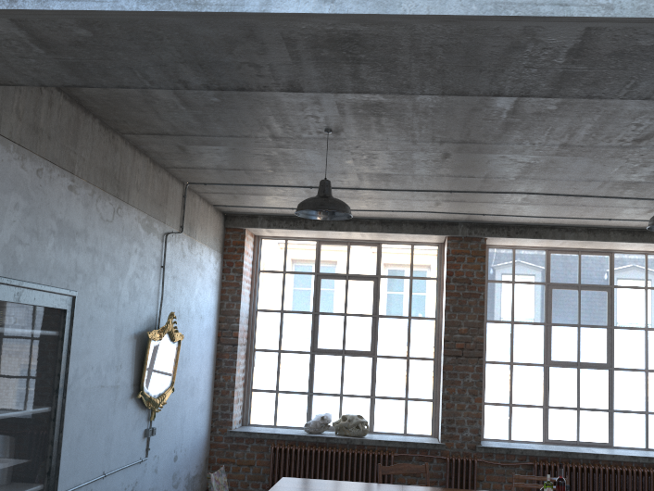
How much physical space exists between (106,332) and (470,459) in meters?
5.66

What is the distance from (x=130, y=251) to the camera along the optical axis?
26.4 ft

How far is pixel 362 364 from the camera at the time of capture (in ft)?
40.5

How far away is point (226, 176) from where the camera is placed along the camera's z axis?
30.6 ft

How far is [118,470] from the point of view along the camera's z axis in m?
7.92

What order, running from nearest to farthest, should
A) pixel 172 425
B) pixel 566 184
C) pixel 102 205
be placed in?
pixel 102 205 < pixel 566 184 < pixel 172 425

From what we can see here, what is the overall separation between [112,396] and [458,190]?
438 centimetres

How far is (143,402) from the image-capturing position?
28.4 ft

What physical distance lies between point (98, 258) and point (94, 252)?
0.10 metres

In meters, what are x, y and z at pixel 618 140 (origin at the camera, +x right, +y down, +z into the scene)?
(2.48, -0.89, 6.94)

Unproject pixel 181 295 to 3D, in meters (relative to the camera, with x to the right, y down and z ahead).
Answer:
(-1.75, 0.59, 9.88)

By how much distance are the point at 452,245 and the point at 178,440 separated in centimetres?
460

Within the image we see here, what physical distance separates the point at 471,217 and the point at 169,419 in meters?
4.74

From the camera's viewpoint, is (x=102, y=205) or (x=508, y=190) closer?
(x=102, y=205)

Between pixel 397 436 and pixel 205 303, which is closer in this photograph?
pixel 205 303

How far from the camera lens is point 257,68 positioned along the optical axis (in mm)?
4242

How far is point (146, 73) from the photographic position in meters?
4.43

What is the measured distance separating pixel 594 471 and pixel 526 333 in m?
2.18

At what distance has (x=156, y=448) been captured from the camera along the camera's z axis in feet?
30.0

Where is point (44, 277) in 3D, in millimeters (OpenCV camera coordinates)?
(-2126, 240, 6225)

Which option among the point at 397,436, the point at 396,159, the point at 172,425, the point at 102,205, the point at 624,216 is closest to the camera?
the point at 102,205

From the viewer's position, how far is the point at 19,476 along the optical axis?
15.6ft
